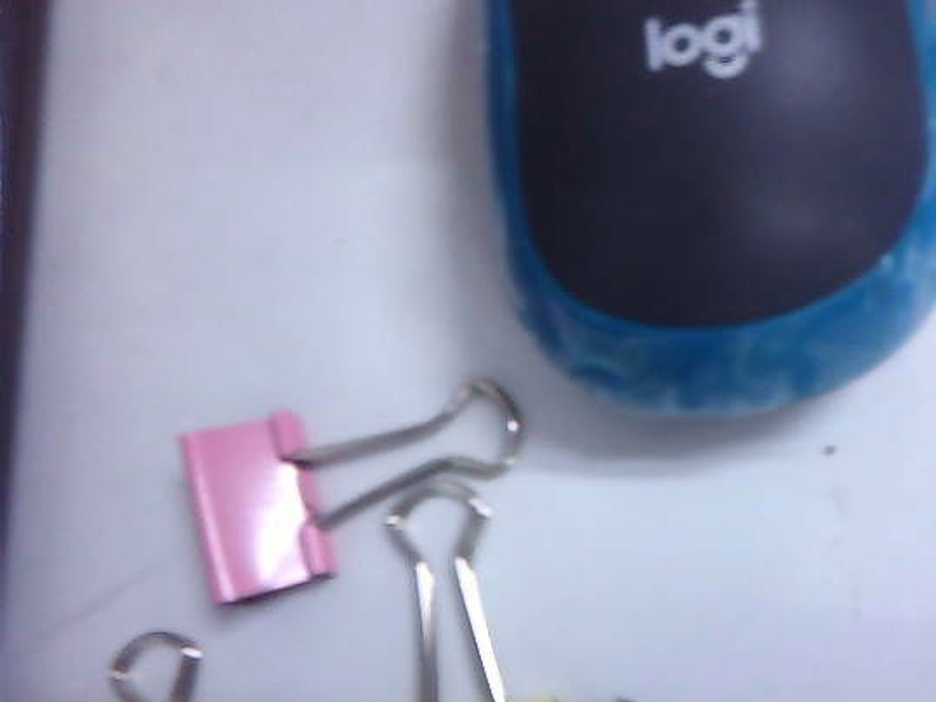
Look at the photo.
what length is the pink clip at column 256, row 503 about 2.5 cm
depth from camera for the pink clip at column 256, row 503 about 11.5 cm
